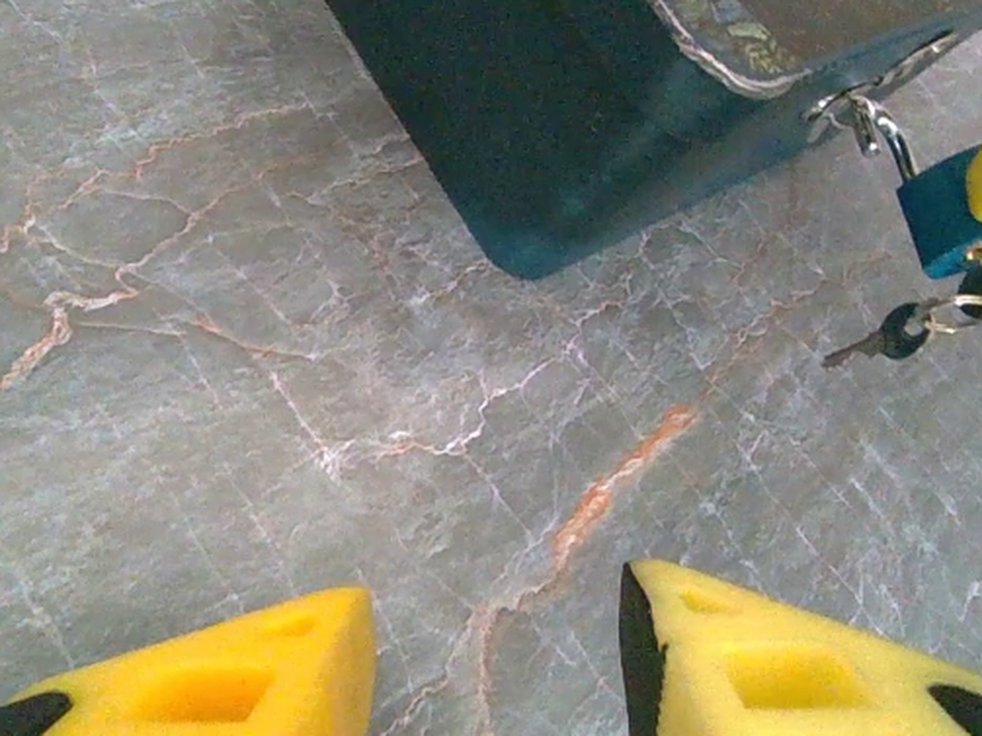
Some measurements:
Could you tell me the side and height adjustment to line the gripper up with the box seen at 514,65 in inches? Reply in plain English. It needs 0.1 inches right and 2.1 inches up.
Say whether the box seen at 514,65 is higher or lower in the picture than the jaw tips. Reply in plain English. The box seen at 514,65 is higher in the picture.
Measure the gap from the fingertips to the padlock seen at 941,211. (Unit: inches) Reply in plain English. 5.5 inches from the fingertips.
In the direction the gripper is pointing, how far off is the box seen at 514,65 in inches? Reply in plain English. Approx. 3.2 inches.
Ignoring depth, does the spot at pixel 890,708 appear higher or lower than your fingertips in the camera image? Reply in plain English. In the camera image, the spot at pixel 890,708 appears lower than the fingertips.
